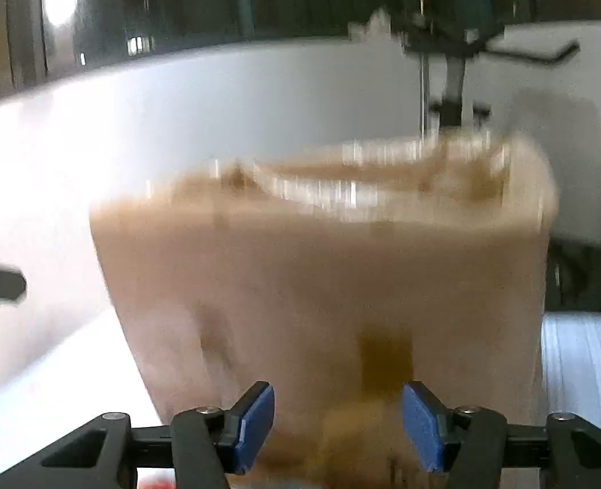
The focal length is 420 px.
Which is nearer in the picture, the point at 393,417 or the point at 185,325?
the point at 393,417

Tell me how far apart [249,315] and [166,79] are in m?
1.098

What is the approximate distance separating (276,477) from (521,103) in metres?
1.310

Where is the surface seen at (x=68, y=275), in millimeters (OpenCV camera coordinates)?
(-636, 70, 1049)

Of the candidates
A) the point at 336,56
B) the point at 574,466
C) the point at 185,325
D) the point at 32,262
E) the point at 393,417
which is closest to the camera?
the point at 574,466

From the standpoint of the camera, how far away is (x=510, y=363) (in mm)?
168

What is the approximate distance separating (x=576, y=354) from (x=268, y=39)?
4.283 feet

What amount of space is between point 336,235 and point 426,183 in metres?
0.194

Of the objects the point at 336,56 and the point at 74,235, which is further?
the point at 336,56

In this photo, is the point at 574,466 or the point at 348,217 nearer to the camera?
the point at 574,466

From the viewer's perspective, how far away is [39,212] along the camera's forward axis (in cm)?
98.3

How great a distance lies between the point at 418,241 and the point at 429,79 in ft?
4.848

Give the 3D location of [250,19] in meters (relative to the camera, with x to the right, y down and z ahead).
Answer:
(-0.178, -0.762, 1.302)

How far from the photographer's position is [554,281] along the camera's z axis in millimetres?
872

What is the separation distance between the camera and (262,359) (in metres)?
0.237

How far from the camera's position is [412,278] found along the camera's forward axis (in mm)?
175

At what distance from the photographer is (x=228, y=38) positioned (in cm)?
128.9

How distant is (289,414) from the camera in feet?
0.798

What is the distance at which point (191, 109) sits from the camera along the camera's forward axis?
1.187 meters

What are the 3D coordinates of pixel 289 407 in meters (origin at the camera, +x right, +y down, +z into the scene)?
(-0.008, 0.096, 0.242)

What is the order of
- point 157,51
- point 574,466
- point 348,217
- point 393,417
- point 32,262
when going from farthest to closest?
point 157,51, point 32,262, point 393,417, point 348,217, point 574,466

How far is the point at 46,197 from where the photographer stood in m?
0.990

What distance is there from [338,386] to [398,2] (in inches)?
66.96
